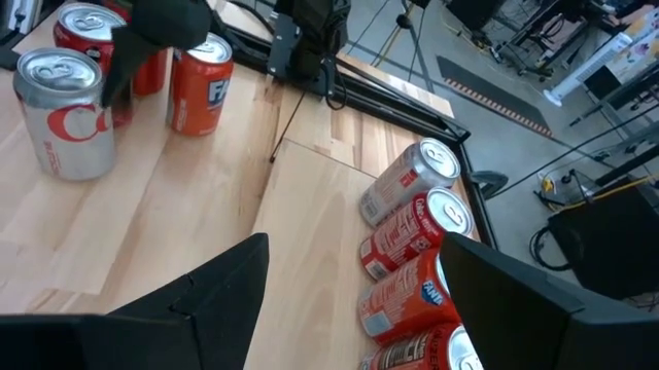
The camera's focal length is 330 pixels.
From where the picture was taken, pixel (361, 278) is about 376 millimeters away.
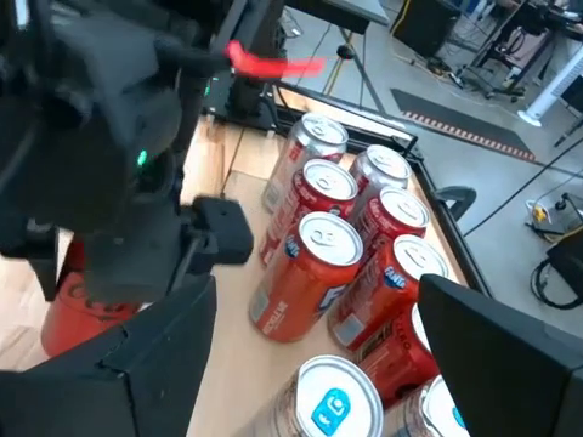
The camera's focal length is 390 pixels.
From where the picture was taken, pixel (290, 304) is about 324 millimeters away.
